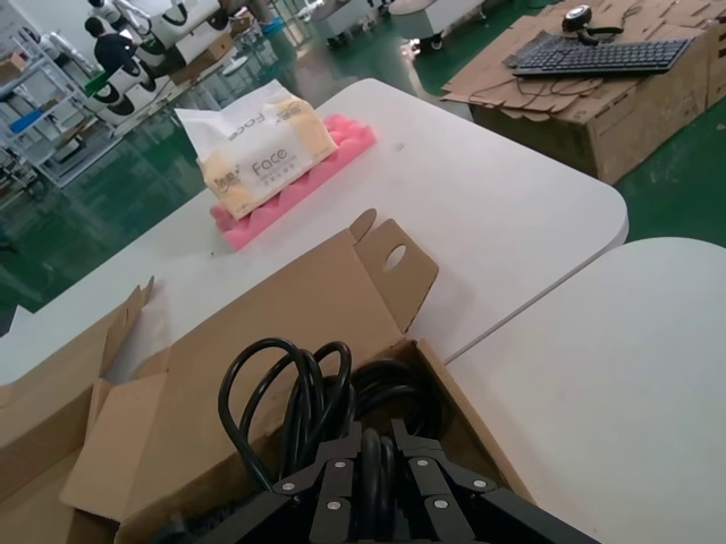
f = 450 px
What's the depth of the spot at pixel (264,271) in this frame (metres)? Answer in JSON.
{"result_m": 0.50}
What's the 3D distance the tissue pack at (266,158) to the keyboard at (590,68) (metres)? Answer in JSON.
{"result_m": 1.06}
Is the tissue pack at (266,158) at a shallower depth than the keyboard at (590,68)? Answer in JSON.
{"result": true}
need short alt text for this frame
Gripper over an open box in a workshop
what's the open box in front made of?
It looks like brown cardboard.
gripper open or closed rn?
It looks mostly closed, with the jaws pinched around a black cable.
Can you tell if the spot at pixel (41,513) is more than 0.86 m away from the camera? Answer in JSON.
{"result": false}
